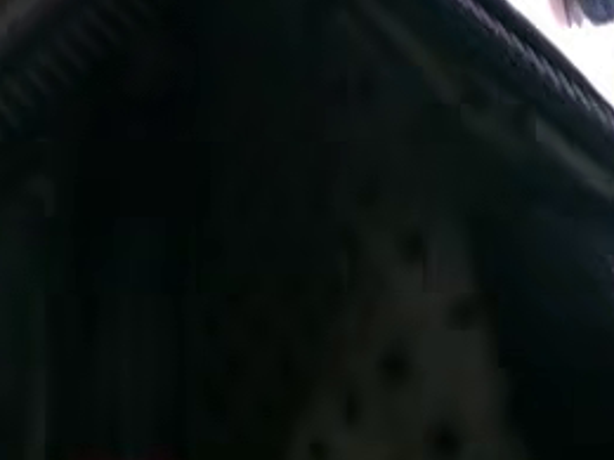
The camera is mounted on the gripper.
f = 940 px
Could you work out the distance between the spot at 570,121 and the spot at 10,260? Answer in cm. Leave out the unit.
4.3
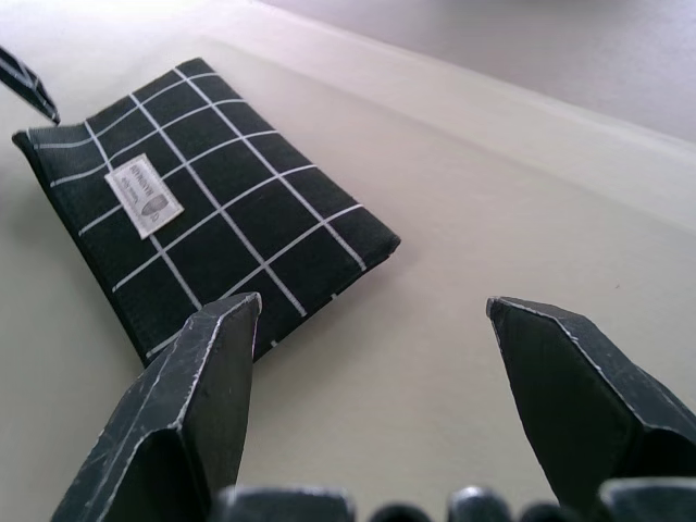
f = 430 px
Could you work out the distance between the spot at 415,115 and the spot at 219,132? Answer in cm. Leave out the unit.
12.0
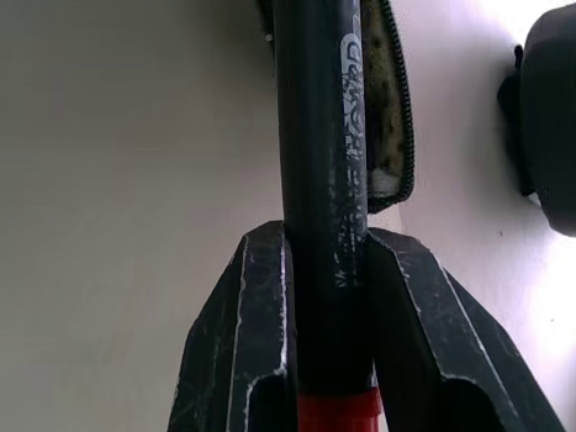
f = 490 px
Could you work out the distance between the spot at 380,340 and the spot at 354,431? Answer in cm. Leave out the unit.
1.8
